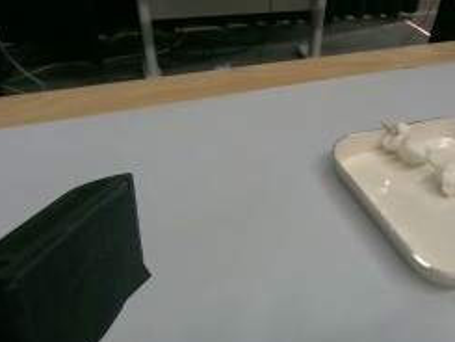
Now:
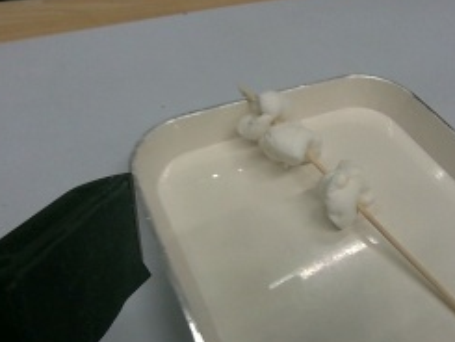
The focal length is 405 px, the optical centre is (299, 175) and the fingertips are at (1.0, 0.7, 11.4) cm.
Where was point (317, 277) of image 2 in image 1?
[438, 218]
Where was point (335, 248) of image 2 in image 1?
[446, 205]
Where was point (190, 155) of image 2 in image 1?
[356, 157]
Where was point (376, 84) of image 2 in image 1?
out of view
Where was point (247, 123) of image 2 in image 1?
[389, 140]
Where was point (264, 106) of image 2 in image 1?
[401, 130]
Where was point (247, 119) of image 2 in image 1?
[389, 138]
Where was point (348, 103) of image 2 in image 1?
[441, 134]
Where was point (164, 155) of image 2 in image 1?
[347, 154]
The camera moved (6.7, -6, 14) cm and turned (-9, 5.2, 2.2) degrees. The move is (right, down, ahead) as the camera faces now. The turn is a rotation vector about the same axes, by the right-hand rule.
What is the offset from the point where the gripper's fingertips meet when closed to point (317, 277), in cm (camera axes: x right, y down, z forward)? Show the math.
In image 1: (438, 218)
Lens distortion: small
Corrected for the turn = (438, 218) rotated by (9, -5.2, -2.2) degrees = (398, 149)
Disparity in y = 149 - 277 = -128 px
Pixels from centre = 149 - 175 = -26 px
Depth = (focal length * move down - pixels from centre * move ahead) / disparity = (405 * (-6) - (-26) * 14) / (-128) = (-2430 - (-364)) / (-128) = -2066 / (-128) = 16.1 cm
Right of the camera = (x - centre x) * depth / focal length = (317 - 299) * 16.1 / 405 = 0.7 cm
Down from the camera = (y - centre y) * depth / focal length = (277 - 175) * 16.1 / 405 = 4.1 cm
From the fingertips = (right, down, depth) - fingertips = (0.7, 4.1, 16.1) - (1.0, 0.7, 11.4) = (-0.3, 3.4, 4.7) cm
Is that point where the fingertips would close? no
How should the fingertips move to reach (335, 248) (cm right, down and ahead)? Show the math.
In image 1: (446, 205)
Lens distortion: small
Corrected for the turn = (446, 205) rotated by (9, -5.2, -2.2) degrees = (406, 136)
Disparity in y = 136 - 248 = -112 px
Pixels from centre = 136 - 175 = -39 px
Depth = (focal length * move down - pixels from centre * move ahead) / disparity = (405 * (-6) - (-39) * 14) / (-112) = (-2430 - (-546)) / (-112) = -1884 / (-112) = 16.8 cm
Right of the camera = (x - centre x) * depth / focal length = (335 - 299) * 16.8 / 405 = 1.5 cm
Down from the camera = (y - centre y) * depth / focal length = (248 - 175) * 16.8 / 405 = 3.0 cm
From the fingertips = (right, down, depth) - fingertips = (1.5, 3.0, 16.8) - (1.0, 0.7, 11.4) = (0.5, 2.3, 5.4) cm
Is that point where the fingertips would close? no
